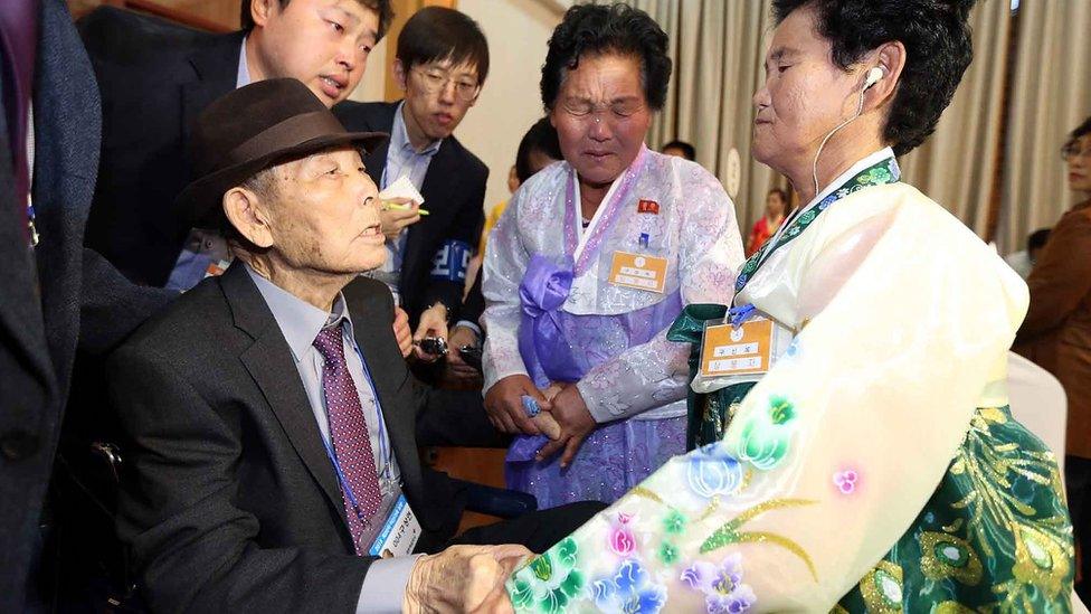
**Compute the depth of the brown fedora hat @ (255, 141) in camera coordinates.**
It's roughly 140.3 centimetres from the lens.

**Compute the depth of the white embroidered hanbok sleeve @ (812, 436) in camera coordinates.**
It's roughly 107.2 centimetres from the lens.

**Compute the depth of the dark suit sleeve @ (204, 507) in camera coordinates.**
It's roughly 127.7 centimetres from the lens.

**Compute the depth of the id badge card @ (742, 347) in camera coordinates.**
It's roughly 124.2 centimetres from the lens.

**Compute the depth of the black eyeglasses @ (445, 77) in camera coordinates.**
It's roughly 244.5 centimetres from the lens.

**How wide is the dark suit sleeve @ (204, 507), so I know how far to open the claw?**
17.4 centimetres or so.

